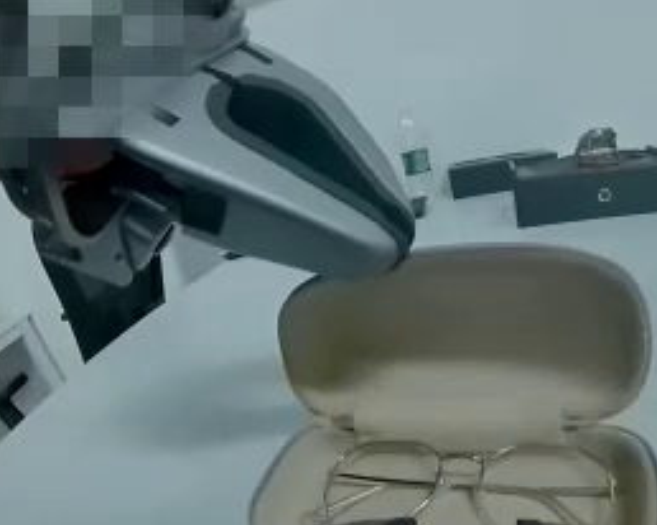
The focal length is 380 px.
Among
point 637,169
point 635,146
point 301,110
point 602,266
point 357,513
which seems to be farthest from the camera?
point 635,146

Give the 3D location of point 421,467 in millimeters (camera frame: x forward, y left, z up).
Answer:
(160, -39, -96)

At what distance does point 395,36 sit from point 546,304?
94.0cm

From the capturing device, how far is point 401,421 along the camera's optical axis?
17.1 cm

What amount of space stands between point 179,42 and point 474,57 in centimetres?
89.1

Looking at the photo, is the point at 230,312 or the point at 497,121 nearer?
the point at 230,312

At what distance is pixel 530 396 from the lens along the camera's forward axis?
0.142 m

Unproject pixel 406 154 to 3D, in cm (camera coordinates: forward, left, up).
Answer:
(91.1, -17.3, 26.1)

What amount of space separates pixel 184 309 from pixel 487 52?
0.833 metres

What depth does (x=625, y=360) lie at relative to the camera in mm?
119

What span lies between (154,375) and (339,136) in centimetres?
36.1

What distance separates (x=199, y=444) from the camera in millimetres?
265

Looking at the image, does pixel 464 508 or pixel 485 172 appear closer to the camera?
pixel 464 508

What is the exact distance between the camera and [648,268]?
0.271 meters

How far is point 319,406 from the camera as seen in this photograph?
196 mm

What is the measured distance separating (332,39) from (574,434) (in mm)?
1027

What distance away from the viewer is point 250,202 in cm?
13.4

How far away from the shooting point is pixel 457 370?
0.534 feet

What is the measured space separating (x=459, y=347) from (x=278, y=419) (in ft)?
0.495

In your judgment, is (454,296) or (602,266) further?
(454,296)

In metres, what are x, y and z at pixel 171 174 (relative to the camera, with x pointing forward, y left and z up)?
(0.131, 0.051, 0.029)

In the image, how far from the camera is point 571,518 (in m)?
0.100

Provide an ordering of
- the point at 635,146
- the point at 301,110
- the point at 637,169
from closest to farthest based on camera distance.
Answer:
the point at 301,110, the point at 637,169, the point at 635,146
